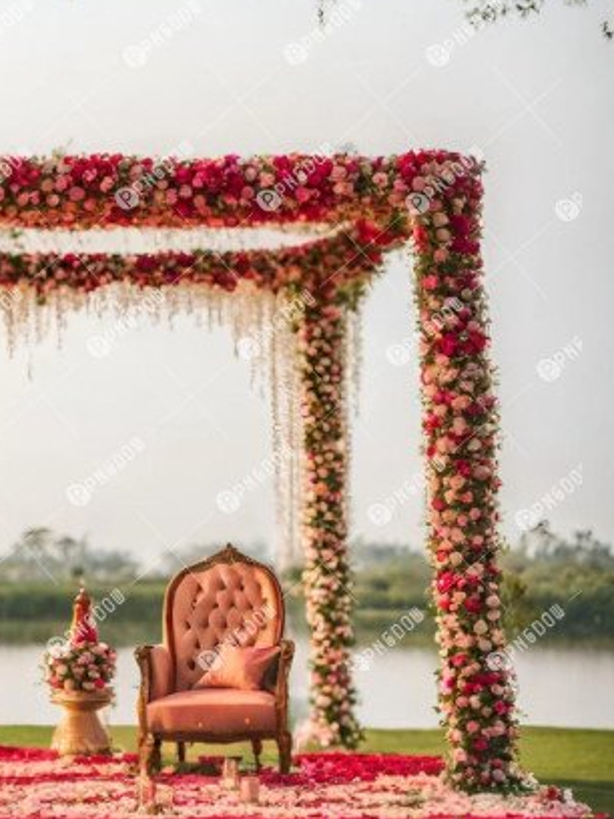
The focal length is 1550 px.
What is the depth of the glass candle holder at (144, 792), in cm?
753.5
